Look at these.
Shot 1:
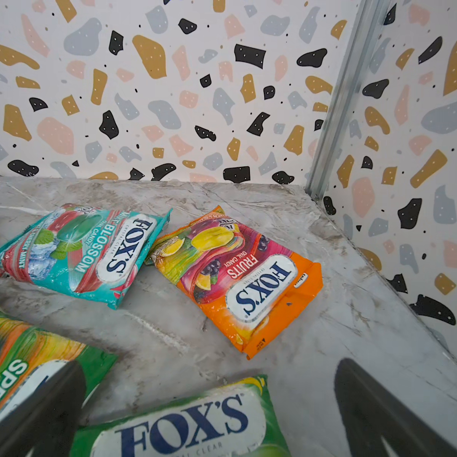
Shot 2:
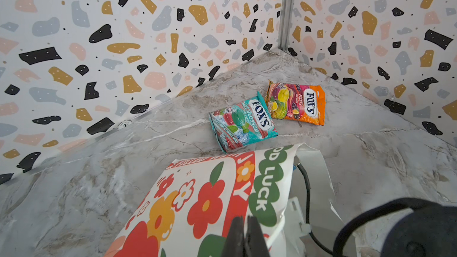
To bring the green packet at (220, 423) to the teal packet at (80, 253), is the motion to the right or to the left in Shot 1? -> Left.
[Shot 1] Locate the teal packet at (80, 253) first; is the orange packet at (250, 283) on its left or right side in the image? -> Right.
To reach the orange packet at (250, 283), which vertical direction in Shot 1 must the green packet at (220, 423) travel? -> Up.
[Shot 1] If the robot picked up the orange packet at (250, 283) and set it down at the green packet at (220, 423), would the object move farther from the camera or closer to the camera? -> Closer.
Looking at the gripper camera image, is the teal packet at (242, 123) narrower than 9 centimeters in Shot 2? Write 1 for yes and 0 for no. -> 0
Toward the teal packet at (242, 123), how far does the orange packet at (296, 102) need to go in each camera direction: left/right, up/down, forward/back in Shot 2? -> 14.0 centimeters to the left, 5.1 centimeters down, 5.0 centimeters back.
